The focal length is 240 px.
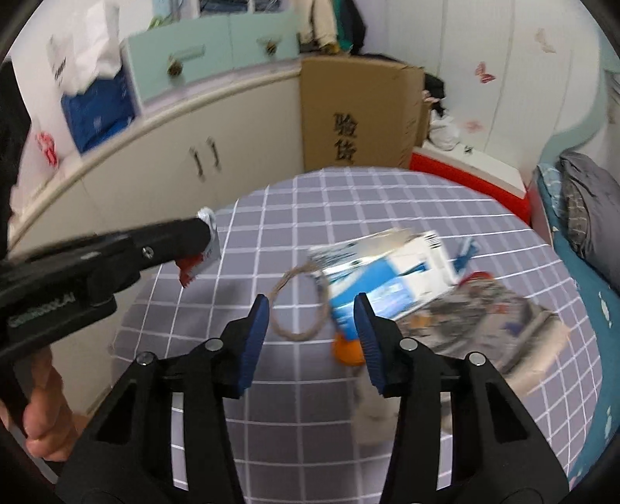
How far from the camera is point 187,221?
103 mm

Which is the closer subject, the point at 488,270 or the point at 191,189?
the point at 488,270

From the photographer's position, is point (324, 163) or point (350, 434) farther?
point (324, 163)

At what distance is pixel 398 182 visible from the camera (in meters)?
0.320

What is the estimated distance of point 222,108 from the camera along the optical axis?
66.0 cm

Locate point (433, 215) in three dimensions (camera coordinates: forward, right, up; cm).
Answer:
(27.1, 15.2, 2.9)

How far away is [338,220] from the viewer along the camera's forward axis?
269mm

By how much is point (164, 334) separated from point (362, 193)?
10.99 inches

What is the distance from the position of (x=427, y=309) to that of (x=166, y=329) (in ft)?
0.740

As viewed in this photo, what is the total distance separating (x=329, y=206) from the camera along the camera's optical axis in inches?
11.29

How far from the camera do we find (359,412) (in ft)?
0.437

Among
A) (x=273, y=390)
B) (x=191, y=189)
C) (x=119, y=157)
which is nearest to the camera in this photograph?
(x=273, y=390)

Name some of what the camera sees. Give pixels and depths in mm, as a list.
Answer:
- orange scrap (349, 353): 156 mm
- silvery printed bag (484, 310): 126 mm
- red wrapper (190, 270): 127 mm

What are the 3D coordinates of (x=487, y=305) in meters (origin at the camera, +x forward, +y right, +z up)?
(0.128, 0.123, -0.046)

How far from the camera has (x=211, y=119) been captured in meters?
0.647

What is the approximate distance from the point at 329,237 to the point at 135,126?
66.1 centimetres

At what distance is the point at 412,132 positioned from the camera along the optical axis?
2.966ft

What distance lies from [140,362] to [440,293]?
20.7 centimetres
